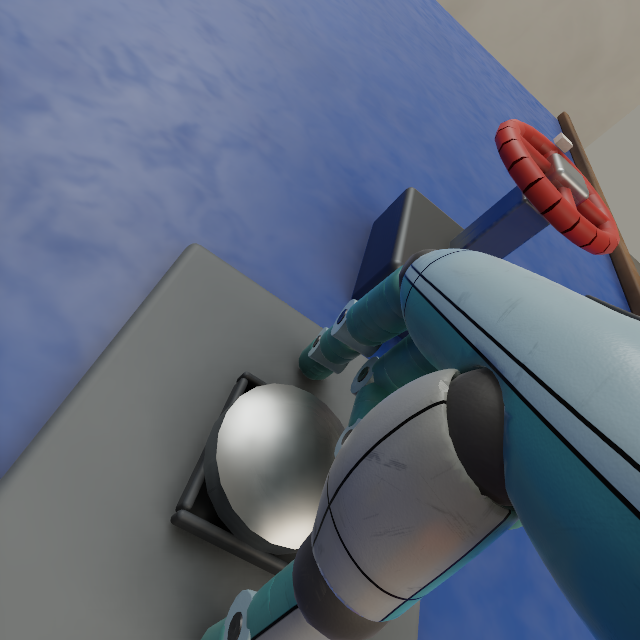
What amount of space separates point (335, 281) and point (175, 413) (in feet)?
0.540

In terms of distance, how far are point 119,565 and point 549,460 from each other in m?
0.144

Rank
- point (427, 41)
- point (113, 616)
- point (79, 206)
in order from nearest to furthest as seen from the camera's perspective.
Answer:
point (113, 616) → point (79, 206) → point (427, 41)

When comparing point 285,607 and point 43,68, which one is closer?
point 285,607

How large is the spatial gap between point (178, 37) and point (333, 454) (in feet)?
1.183

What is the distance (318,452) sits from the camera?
185 mm

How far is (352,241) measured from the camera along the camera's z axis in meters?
0.362

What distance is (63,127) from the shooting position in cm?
25.5

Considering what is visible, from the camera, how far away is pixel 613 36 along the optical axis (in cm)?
241.7

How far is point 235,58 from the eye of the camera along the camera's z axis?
0.410 metres

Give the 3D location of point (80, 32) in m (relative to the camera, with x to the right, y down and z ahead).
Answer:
(-0.160, -0.192, 0.306)

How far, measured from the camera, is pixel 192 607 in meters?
0.157

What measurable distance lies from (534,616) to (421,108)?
60.0 cm

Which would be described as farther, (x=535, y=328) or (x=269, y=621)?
(x=269, y=621)

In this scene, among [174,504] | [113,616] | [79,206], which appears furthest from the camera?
[79,206]

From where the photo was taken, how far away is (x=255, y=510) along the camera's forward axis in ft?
0.530

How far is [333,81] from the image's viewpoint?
1.676 ft

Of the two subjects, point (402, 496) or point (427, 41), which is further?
point (427, 41)

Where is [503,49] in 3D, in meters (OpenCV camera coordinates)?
(1.028, -1.516, 2.569)

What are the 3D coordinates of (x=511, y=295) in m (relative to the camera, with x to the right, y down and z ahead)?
(0.040, -0.005, 0.096)

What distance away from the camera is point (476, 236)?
30.7 cm

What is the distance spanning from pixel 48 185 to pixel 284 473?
7.27 inches

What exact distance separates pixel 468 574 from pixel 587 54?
120.86 inches
